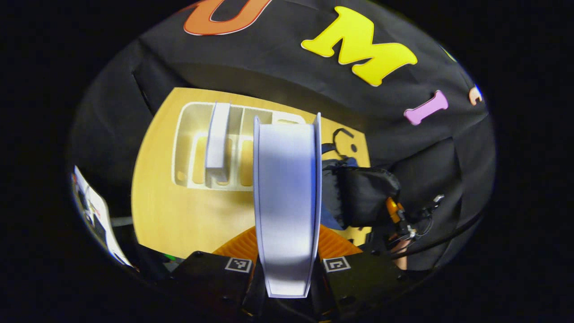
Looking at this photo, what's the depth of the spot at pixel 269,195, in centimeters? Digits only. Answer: 8.8
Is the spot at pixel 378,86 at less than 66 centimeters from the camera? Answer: yes
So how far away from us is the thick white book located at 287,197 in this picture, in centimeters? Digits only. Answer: 8.9
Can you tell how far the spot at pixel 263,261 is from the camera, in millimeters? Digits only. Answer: 80
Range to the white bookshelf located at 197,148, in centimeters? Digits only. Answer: 42.3
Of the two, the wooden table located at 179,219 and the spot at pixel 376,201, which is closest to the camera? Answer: wooden table located at 179,219
